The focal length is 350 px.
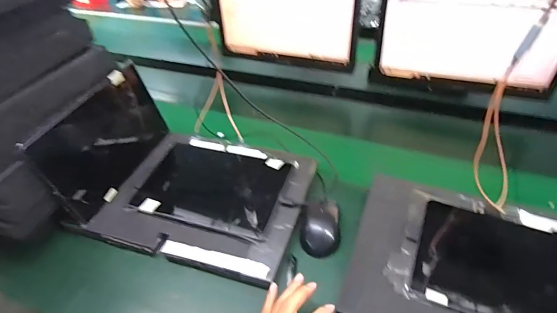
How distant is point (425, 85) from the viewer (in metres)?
0.818

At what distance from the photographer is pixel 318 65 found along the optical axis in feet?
2.952

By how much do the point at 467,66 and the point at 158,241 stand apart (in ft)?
2.280

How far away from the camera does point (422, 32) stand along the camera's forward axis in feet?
2.432

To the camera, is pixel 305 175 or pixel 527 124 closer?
pixel 305 175

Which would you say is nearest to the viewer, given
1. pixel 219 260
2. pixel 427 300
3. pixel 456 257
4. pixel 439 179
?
pixel 427 300

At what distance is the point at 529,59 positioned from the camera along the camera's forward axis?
2.261 ft

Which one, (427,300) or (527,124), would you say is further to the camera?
(527,124)

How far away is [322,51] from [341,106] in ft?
0.511

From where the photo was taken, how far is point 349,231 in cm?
58.3

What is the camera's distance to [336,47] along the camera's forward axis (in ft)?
2.756

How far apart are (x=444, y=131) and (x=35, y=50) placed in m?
0.797

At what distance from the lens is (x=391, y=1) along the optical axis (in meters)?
0.714

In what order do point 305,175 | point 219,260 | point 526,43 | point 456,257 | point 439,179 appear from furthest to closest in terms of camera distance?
point 456,257 → point 439,179 → point 305,175 → point 219,260 → point 526,43

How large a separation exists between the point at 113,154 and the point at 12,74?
365mm

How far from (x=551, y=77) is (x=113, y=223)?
86.5 cm

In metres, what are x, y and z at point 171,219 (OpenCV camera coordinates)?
(-0.178, 0.104, 0.586)

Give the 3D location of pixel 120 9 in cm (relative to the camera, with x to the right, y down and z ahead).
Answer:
(-67.0, -62.5, 149.7)

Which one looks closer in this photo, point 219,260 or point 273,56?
point 219,260

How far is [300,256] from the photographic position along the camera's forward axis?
549mm

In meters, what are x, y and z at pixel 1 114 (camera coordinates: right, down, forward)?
(-0.372, -0.057, 0.474)

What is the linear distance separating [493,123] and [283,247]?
0.348 meters

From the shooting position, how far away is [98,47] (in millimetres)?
589
